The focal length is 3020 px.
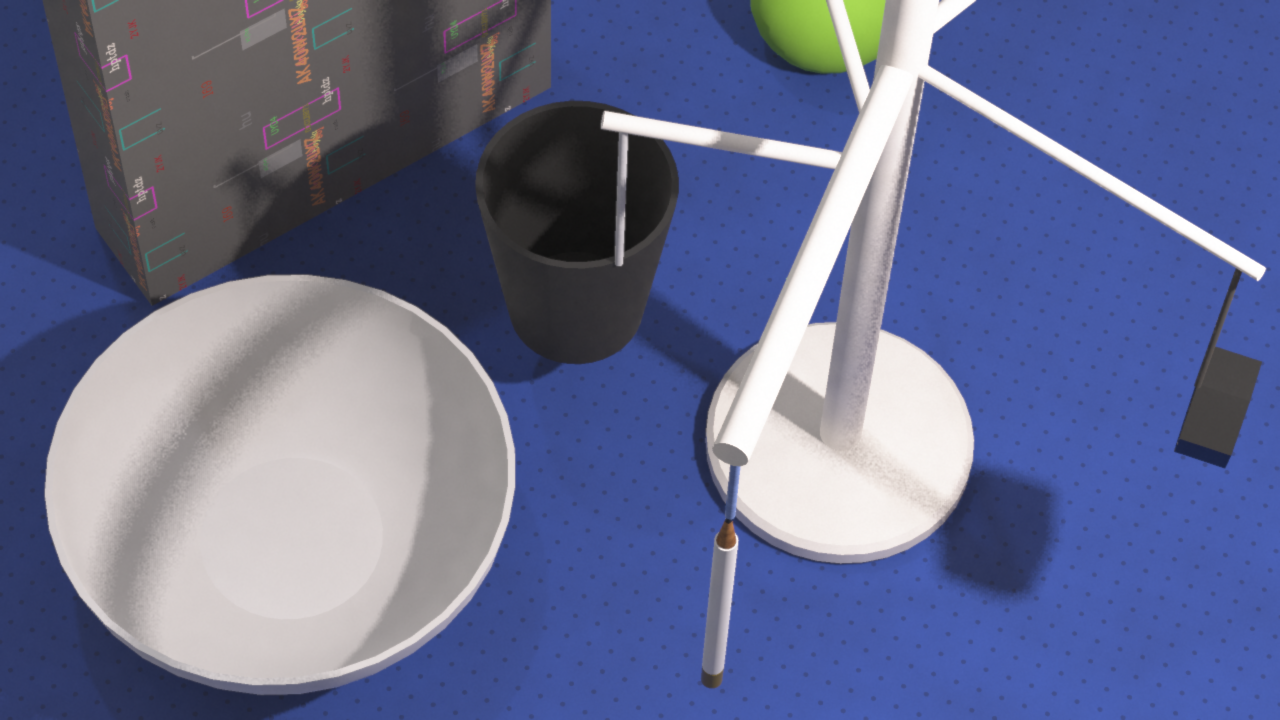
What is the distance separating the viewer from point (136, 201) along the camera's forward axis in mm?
1314

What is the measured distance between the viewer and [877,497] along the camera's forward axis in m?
1.33

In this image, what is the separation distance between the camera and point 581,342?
130.0 centimetres

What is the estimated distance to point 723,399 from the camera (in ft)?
4.43

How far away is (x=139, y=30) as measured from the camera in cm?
122.5

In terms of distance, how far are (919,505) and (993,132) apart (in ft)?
0.71

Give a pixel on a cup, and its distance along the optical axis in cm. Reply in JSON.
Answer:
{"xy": [573, 219], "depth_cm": 133.0}

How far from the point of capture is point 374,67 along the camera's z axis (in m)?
1.35

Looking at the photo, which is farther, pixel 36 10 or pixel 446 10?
pixel 36 10

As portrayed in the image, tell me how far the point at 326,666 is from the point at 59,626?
12.1 centimetres

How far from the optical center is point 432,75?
138.2 cm

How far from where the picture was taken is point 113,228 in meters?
1.37

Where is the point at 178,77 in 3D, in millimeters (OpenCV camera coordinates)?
(-193, -118, 1265)

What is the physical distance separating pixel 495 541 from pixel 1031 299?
0.30 meters

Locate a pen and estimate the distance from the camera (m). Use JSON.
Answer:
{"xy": [719, 605], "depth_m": 1.118}

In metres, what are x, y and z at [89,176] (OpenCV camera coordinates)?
(-0.247, -0.082, 1.358)

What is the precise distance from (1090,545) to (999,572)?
0.04 m

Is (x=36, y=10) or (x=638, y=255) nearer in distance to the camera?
(x=638, y=255)

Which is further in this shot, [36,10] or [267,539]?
[36,10]
